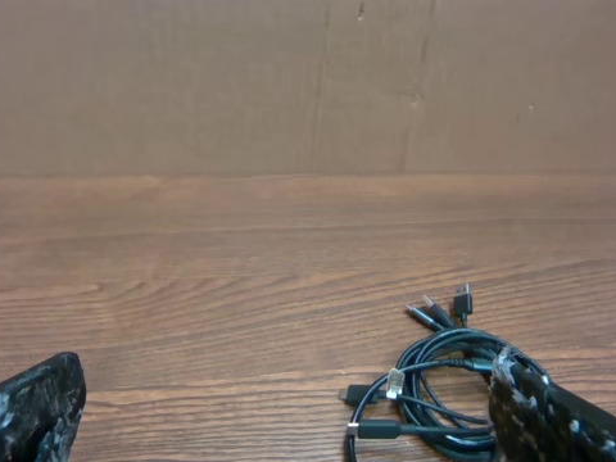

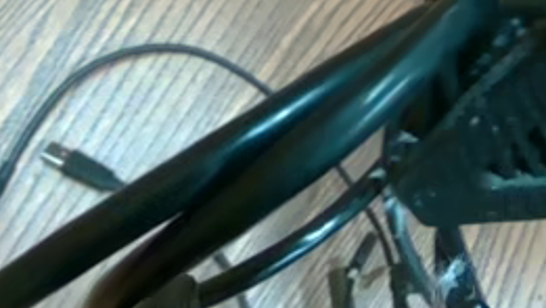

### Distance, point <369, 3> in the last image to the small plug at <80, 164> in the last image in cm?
Straight line: 20.2 centimetres.

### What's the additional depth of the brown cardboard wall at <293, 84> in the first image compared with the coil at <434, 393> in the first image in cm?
The brown cardboard wall at <293, 84> in the first image is farther by 27.8 centimetres.

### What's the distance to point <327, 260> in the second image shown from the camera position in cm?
Maybe 40.4 centimetres.

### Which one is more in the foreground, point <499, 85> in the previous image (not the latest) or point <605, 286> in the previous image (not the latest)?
Closer: point <605, 286> in the previous image (not the latest)

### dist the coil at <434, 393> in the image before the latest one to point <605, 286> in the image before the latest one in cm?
Around 26.5 centimetres, point to point.

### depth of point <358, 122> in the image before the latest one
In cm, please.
The depth is 61.7 centimetres.

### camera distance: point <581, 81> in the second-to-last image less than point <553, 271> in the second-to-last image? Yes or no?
No.

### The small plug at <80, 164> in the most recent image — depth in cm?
It's about 38.4 centimetres away.

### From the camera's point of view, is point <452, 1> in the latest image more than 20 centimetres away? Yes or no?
No.

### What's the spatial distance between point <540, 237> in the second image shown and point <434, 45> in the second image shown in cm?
I get 36.7 centimetres.

